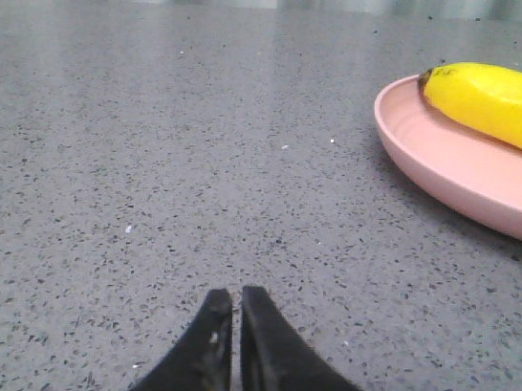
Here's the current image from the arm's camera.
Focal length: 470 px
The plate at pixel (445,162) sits 21.2 cm from the gripper's fingertips.
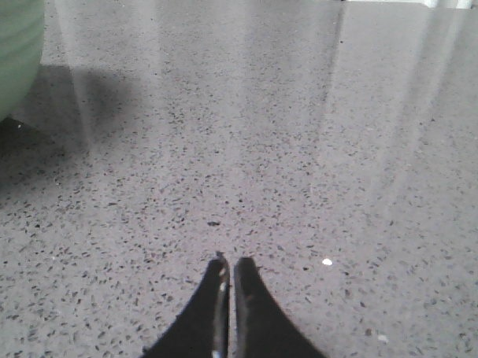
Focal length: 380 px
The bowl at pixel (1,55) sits 16.2 cm from the gripper's fingertips.
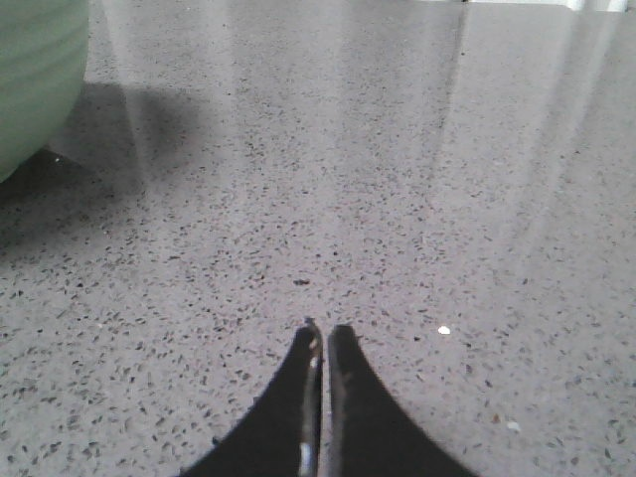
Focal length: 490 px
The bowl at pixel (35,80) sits 16.2 cm from the gripper's fingertips.
